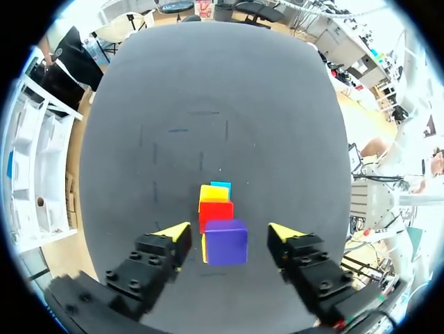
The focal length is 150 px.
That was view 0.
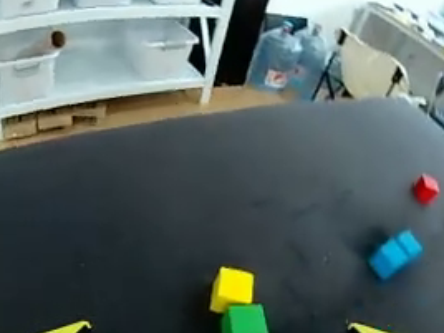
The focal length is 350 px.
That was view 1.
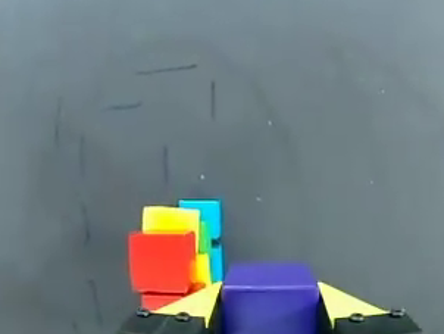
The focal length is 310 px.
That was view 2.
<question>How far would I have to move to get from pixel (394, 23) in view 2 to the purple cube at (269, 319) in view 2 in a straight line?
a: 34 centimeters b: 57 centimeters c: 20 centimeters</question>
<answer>a</answer>
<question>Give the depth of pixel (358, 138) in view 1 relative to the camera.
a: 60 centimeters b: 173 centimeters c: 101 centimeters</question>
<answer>a</answer>
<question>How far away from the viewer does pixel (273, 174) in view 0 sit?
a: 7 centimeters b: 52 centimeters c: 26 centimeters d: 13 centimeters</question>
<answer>c</answer>
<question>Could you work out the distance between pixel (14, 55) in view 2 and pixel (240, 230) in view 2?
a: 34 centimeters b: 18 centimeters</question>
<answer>a</answer>
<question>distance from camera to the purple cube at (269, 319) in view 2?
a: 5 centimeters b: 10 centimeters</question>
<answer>b</answer>
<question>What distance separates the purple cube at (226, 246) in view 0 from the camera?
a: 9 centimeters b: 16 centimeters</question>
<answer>a</answer>
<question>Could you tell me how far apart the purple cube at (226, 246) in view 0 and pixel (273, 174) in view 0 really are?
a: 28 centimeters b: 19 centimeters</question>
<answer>b</answer>
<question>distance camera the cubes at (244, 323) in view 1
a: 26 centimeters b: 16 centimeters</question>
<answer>a</answer>
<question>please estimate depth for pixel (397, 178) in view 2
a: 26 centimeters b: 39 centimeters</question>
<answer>a</answer>
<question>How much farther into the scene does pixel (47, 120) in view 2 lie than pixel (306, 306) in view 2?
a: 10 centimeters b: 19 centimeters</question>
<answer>b</answer>
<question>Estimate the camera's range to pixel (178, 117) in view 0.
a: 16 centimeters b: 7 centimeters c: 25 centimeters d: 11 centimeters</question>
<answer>c</answer>
